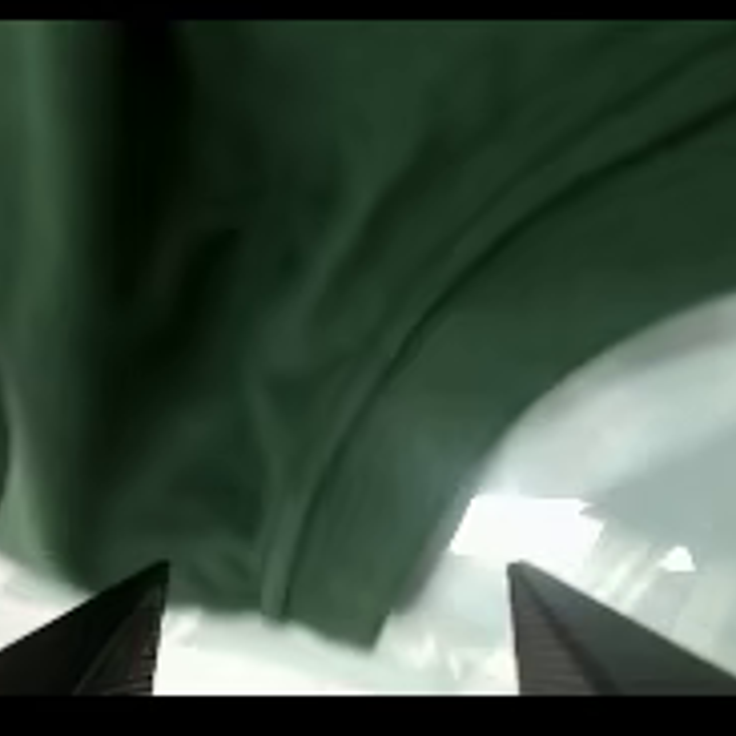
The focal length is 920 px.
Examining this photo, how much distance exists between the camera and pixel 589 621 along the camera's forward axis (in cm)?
16.0

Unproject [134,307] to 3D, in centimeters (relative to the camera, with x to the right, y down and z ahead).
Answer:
(-5.5, -1.4, 21.8)

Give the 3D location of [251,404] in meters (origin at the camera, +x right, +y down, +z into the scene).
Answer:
(-0.026, 0.008, 0.208)

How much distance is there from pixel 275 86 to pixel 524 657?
4.69 inches

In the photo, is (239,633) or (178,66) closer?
(178,66)

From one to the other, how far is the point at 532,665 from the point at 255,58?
0.125m

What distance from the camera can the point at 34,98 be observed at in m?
0.204

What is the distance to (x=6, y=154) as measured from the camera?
0.728 ft

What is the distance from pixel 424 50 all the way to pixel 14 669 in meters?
0.112

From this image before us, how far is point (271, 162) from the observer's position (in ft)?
0.563

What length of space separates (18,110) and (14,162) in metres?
0.015

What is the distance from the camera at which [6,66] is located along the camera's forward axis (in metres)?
0.207

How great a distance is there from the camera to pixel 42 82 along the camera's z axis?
0.657 feet

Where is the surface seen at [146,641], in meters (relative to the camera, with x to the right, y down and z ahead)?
(-0.043, 0.053, 0.176)

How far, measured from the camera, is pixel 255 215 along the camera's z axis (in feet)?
0.592

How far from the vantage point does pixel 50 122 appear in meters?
0.205

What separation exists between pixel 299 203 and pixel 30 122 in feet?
0.257

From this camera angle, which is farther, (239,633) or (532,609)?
(239,633)

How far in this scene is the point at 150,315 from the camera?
0.215 m

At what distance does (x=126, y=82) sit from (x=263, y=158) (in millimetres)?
38

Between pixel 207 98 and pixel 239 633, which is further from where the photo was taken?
pixel 239 633
